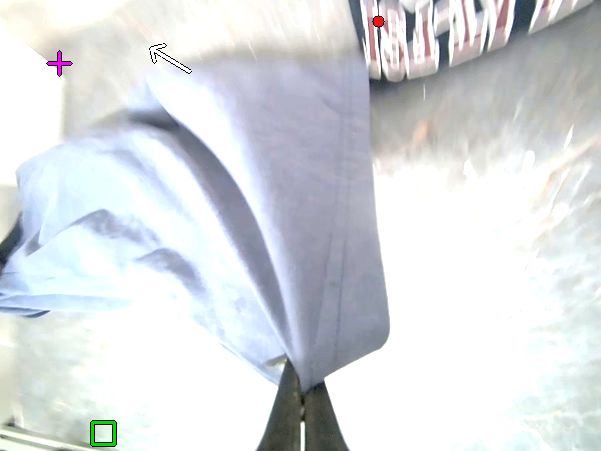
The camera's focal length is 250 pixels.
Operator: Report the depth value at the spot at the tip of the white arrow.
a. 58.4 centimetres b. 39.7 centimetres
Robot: b
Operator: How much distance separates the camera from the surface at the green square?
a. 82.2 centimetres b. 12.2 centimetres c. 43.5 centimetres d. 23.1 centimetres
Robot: c
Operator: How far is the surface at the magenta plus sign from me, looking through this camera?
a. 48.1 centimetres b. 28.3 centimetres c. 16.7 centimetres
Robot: a
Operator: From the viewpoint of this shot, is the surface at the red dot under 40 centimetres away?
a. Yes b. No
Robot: a
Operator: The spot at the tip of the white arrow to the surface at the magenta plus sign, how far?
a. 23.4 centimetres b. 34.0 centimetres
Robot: a
